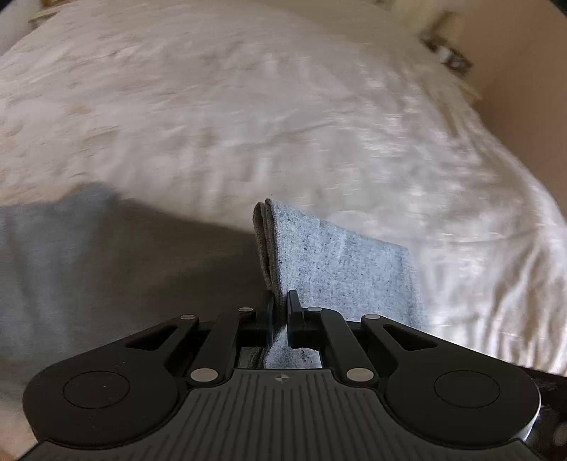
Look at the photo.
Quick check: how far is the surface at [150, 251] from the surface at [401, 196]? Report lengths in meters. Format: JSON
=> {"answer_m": 0.330}
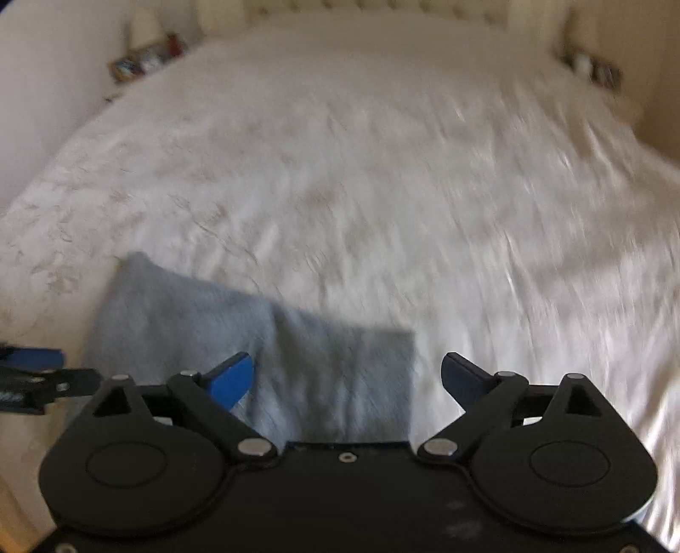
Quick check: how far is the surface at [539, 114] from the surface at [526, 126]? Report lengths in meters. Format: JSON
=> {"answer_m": 0.084}
